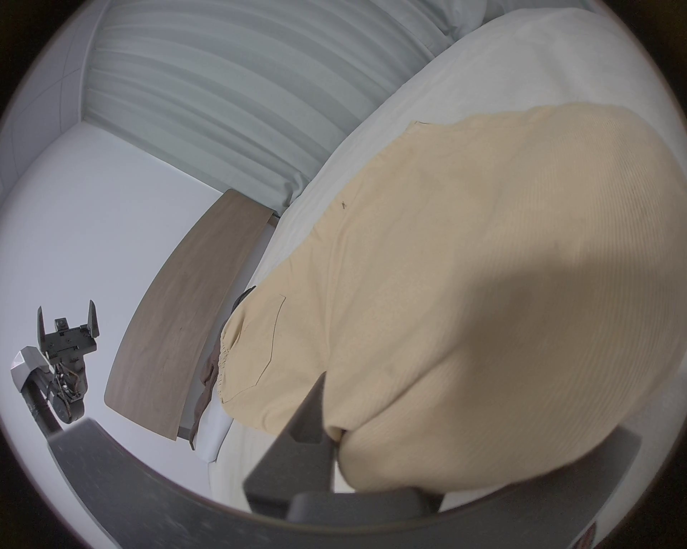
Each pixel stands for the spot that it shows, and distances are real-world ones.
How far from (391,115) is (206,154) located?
125.0 cm

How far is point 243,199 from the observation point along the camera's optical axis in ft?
3.968

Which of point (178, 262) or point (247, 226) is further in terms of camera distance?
point (247, 226)

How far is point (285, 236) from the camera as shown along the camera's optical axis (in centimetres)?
65.4

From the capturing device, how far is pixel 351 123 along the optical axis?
822mm

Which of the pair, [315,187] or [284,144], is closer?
[315,187]

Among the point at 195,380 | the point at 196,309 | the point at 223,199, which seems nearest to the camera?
the point at 195,380

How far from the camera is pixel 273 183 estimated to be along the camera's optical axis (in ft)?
3.718

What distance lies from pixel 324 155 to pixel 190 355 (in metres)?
1.286

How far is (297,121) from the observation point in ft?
2.681

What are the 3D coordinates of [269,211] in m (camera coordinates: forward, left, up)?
(1.311, 0.557, 0.491)

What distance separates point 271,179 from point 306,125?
0.432 m

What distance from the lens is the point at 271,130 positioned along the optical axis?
88.2cm

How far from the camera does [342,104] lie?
0.733 meters

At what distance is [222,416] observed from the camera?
275 mm

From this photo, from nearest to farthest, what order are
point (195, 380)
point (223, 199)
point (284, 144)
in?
point (195, 380)
point (284, 144)
point (223, 199)

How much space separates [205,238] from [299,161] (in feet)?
2.456

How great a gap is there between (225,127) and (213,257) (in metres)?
0.812

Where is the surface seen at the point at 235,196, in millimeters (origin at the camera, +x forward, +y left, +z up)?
(1180, 780, 580)

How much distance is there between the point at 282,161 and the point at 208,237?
2.180ft

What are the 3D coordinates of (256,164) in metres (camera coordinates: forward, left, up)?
(1.034, 0.563, 0.725)

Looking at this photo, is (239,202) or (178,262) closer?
(178,262)

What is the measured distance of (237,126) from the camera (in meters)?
0.825
